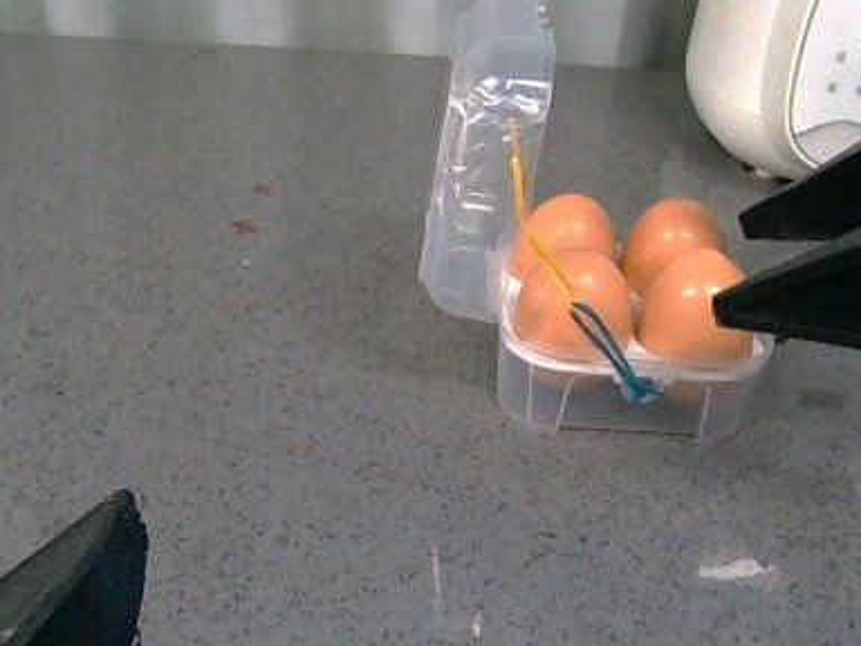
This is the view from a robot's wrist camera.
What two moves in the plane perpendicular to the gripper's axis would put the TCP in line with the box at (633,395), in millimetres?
It's 63 millimetres to the right and 106 millimetres down in the gripper's frame.
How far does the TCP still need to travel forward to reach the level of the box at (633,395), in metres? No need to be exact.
0.18 metres along the approach axis.
